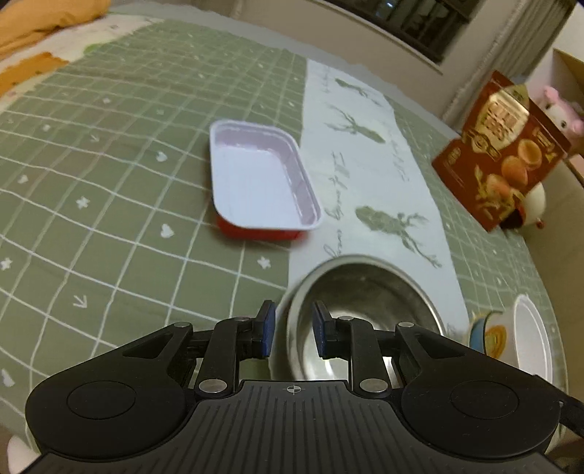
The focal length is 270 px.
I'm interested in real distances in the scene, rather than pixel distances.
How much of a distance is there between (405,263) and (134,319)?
32.7 cm

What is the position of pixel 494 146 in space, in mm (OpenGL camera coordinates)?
(493, 233, -506)

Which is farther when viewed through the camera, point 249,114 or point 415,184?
point 415,184

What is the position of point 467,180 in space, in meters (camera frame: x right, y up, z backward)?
(0.438, 0.153, -0.575)

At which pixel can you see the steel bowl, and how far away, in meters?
[365,310], 0.265 meters

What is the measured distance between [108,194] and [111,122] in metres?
0.138

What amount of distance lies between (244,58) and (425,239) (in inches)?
23.81

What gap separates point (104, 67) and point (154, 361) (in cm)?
57.9

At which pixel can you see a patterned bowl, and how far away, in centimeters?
[489,334], 22.4 centimeters

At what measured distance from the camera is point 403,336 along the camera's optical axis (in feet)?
0.274

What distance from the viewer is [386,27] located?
1.463 m

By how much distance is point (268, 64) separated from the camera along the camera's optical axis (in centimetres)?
60.5

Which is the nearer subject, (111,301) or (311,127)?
(111,301)

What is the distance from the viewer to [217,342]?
3.20 inches

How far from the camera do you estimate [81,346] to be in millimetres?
146

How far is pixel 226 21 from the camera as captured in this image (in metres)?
0.831

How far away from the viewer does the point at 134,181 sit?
0.251 m

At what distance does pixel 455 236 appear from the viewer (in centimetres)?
47.1

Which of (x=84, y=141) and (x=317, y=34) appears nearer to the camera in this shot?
(x=84, y=141)
